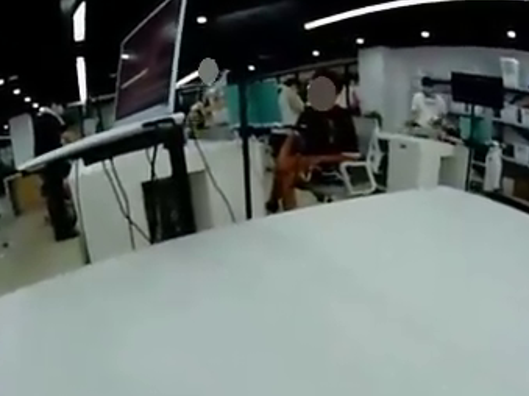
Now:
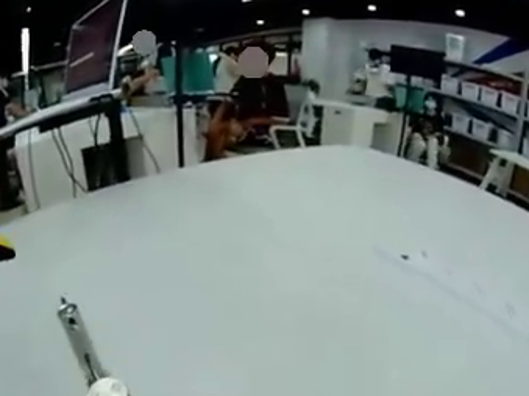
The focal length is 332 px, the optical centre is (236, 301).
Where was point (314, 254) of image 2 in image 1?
[480, 382]
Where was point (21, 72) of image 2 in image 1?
[78, 102]
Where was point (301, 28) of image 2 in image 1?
[357, 58]
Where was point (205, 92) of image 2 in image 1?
[271, 124]
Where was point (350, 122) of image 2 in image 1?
[416, 156]
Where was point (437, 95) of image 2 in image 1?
[498, 124]
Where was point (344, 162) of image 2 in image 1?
[450, 213]
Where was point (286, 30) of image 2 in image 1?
[342, 61]
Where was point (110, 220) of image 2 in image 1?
[173, 299]
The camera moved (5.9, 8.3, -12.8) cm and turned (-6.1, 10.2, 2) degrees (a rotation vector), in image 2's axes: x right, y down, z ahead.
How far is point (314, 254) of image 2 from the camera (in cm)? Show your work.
In image 1: (480, 382)
Lens distortion: too large to triangulate
Depth ~ 35.2 cm
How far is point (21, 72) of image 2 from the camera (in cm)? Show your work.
In image 1: (78, 102)
Lens distortion: too large to triangulate
Depth ~ 321.0 cm
